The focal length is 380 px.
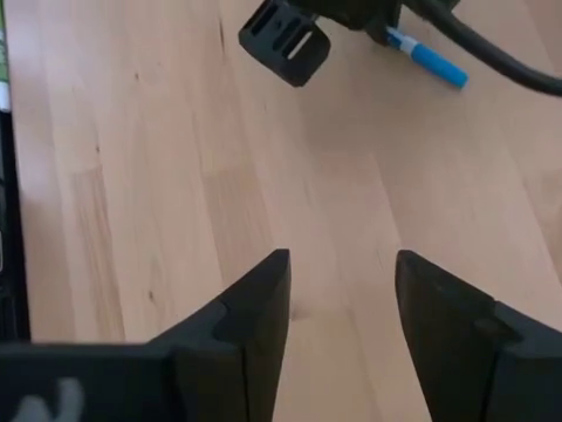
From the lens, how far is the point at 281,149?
308 mm

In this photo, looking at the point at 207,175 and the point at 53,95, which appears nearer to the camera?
the point at 207,175

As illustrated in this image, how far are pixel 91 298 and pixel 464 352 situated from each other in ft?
1.10

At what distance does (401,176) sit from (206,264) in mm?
166

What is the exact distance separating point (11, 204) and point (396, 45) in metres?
0.37

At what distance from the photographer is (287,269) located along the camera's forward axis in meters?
0.10

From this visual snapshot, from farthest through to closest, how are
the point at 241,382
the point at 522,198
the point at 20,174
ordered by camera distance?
1. the point at 20,174
2. the point at 522,198
3. the point at 241,382

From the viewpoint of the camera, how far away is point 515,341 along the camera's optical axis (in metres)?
0.06

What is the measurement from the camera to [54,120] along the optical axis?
0.38m

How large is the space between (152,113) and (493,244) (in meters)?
0.30

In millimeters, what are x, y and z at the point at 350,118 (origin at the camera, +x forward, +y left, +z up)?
(295, -55, 72)

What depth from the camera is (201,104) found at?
33.5cm

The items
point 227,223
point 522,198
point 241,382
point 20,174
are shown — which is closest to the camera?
point 241,382

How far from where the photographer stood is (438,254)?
0.26m

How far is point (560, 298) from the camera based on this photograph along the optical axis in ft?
0.78

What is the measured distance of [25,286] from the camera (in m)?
0.37

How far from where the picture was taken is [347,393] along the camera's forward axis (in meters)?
0.27

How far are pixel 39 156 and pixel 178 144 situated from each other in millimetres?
146

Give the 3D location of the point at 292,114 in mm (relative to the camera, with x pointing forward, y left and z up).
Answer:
(310, -10, 78)

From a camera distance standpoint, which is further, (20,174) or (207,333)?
(20,174)

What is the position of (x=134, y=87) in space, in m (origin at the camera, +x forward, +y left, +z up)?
(0.358, 0.133, 0.113)

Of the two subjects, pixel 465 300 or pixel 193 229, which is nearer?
pixel 465 300

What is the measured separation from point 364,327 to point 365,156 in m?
0.13
